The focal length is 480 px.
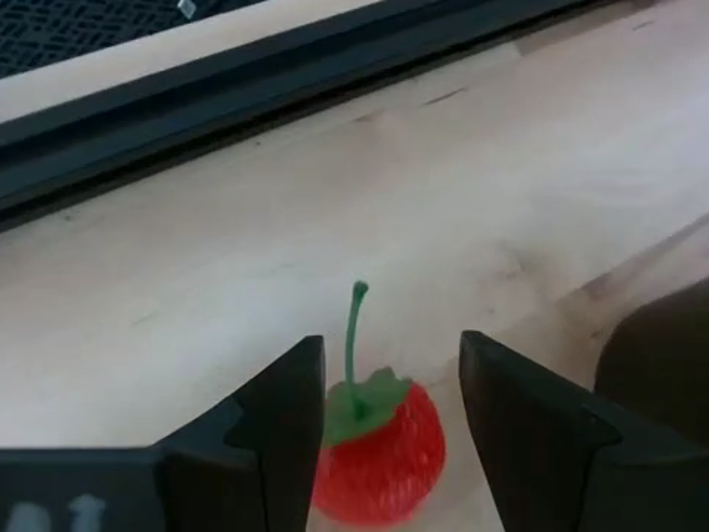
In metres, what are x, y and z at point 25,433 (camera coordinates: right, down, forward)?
(-0.091, 0.046, 0.129)

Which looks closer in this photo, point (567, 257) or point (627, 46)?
point (567, 257)

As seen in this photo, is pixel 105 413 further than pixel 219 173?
No

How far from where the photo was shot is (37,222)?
0.463 feet

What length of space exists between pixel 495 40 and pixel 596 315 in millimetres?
109

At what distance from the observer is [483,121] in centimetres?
17.8

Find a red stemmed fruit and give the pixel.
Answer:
(380, 441)

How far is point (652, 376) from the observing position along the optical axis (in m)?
0.14

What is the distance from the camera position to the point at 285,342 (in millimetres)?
147

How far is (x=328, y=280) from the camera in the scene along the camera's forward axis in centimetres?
15.4

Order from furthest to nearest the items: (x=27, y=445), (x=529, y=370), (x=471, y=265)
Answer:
(x=471, y=265)
(x=27, y=445)
(x=529, y=370)

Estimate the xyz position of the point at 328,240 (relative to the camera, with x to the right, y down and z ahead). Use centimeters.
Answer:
(-0.9, -0.8, 15.7)

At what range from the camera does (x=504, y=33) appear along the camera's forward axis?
182mm

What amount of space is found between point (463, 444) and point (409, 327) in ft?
0.13

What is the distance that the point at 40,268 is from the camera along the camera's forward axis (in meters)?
0.14

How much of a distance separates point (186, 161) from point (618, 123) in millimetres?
164

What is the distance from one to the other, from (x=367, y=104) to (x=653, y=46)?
130 millimetres

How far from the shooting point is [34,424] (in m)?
0.13
